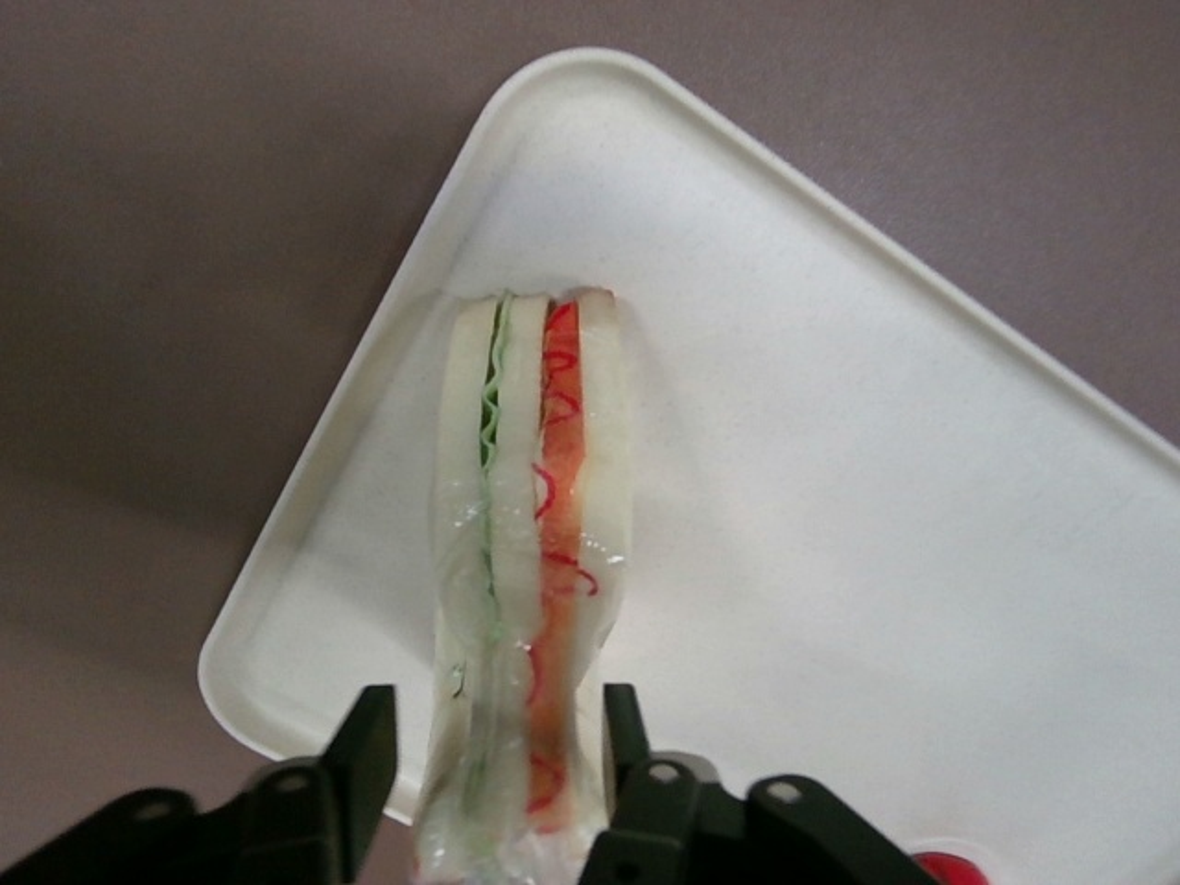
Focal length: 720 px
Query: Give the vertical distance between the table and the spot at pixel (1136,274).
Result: Relative to the table, the height of the spot at pixel (1136,274) is 0.0 in.
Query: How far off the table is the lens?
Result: The lens's height over the table is 8.6 in.
